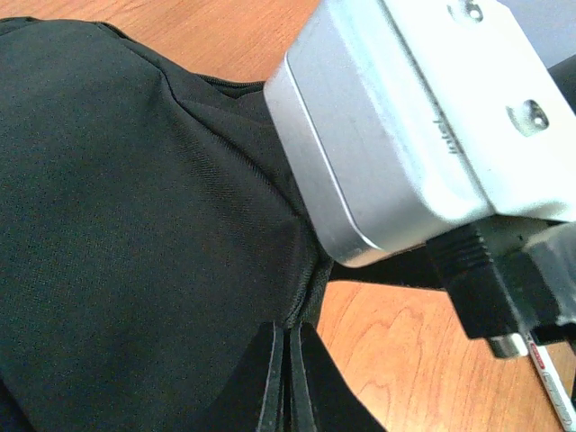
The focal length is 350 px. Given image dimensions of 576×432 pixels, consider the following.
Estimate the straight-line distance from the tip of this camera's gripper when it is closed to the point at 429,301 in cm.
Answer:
21.6

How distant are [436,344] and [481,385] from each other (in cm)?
4.3

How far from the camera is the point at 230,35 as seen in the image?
13.70 inches

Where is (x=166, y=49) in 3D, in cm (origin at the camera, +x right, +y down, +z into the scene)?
(-10.9, -15.6, 32.2)

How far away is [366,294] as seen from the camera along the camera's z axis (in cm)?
26.7

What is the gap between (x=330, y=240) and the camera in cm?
6.1

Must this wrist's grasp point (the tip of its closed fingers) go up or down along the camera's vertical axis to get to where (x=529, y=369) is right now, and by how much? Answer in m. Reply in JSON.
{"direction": "down", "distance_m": 0.084}

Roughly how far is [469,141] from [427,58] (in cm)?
1.2

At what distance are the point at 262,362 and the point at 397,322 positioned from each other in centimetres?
21.7

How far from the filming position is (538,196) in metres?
0.043

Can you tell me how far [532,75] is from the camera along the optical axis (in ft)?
0.168

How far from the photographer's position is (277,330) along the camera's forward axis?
8.7 cm

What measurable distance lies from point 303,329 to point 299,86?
0.186 ft

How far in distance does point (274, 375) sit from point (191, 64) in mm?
316

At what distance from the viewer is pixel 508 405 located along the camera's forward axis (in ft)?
0.837

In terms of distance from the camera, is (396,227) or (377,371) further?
(377,371)

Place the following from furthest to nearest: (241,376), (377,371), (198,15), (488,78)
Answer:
1. (198,15)
2. (377,371)
3. (241,376)
4. (488,78)

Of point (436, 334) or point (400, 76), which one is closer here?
point (400, 76)

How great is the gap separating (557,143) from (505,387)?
0.285m

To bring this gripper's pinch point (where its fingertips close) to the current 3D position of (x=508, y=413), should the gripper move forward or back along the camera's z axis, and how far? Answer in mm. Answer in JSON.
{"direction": "forward", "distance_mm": 157}

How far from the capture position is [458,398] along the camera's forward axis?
24.9cm

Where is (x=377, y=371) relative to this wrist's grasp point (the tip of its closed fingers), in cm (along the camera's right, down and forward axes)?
(6.4, 7.3, 15.0)

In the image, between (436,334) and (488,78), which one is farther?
(436,334)

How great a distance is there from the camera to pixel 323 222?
6.1 cm

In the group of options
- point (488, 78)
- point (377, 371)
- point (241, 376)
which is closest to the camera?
point (488, 78)

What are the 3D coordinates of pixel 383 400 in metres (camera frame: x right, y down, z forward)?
(0.068, 0.124, 0.238)

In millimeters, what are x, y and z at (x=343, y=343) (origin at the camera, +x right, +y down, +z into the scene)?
(42, 89, 248)
